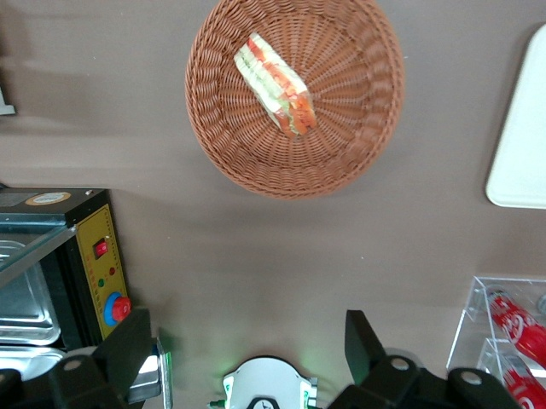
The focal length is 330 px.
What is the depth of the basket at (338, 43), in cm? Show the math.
Physical size ≈ 29.3 cm
Edge pixels: (186, 99), (402, 99)
Size in pixels = 402 − 186 = 216 px
Distance from the camera = focal length × physical size / size in pixels = 330 × 29.3 / 216 = 44.8 cm
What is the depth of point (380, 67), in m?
0.447
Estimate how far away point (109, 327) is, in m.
0.566
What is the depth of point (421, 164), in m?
0.525
